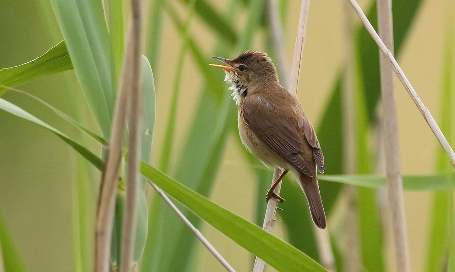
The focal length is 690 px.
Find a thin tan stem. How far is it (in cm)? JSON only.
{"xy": [270, 217], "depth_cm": 36.3}
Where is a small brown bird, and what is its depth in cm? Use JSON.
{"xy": [275, 126], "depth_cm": 43.8}
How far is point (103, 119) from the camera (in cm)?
29.7
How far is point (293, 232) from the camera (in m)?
0.392
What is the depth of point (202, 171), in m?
0.371
